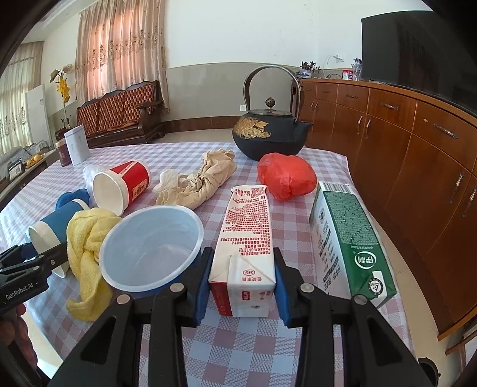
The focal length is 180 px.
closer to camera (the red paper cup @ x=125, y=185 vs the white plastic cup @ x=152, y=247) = white plastic cup
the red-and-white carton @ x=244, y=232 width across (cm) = 4
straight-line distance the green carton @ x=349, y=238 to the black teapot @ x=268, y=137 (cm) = 22
